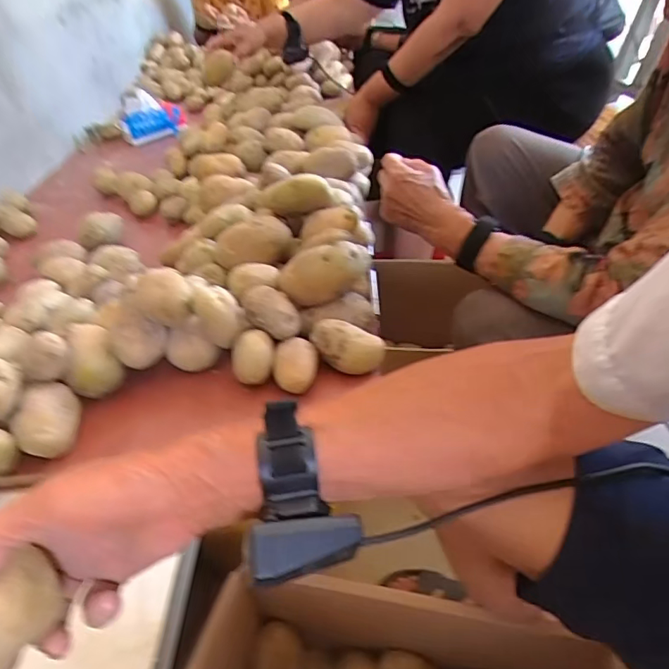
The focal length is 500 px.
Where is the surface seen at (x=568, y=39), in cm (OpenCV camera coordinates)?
(47.1, -59.4, 101.2)

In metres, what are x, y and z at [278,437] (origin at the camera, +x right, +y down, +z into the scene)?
(-0.035, 0.064, 0.311)

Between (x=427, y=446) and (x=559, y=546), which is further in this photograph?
(x=559, y=546)

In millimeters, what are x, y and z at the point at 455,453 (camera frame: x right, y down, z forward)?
(74, 73, 310)

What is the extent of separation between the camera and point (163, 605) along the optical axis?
0.40 metres

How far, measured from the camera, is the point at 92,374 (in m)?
0.55

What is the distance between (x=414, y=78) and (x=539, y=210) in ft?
1.37

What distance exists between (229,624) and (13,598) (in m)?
0.34

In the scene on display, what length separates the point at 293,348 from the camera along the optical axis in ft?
1.83

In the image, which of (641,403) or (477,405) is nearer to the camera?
(641,403)

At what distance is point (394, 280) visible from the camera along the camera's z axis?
1.05 metres

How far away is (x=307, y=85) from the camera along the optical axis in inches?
54.46

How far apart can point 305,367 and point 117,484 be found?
275 millimetres

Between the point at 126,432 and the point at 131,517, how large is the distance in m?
0.29

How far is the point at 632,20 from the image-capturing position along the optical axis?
120.5 cm

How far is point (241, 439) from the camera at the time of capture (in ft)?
1.02

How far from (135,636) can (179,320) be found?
303 millimetres

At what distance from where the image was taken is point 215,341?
0.57 metres

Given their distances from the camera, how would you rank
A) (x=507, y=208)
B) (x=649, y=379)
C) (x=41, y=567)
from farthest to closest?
(x=507, y=208)
(x=41, y=567)
(x=649, y=379)

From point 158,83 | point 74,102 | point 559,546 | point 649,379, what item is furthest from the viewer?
point 158,83

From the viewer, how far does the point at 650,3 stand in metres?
1.22

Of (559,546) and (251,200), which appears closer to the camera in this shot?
(559,546)

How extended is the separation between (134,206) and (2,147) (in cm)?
44.6
